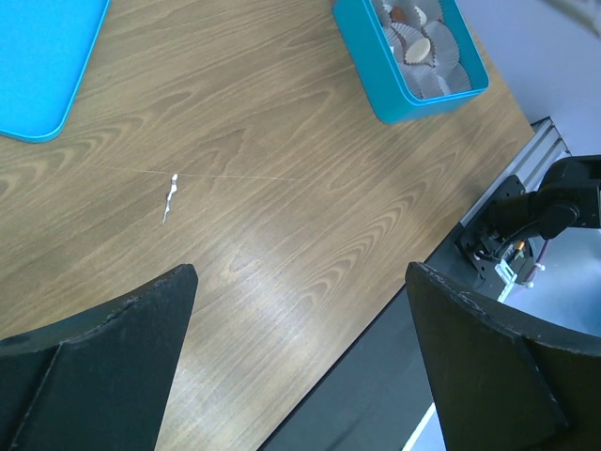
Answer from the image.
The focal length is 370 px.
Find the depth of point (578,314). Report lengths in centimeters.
About 59.5 centimeters.
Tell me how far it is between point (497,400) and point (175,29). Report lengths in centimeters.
About 41.4 centimeters.
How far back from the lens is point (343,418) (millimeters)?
About 359 millimeters.
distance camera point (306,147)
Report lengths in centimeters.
About 41.3 centimeters.
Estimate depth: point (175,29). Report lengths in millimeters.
About 370 millimeters.
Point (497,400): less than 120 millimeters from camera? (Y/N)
Y.
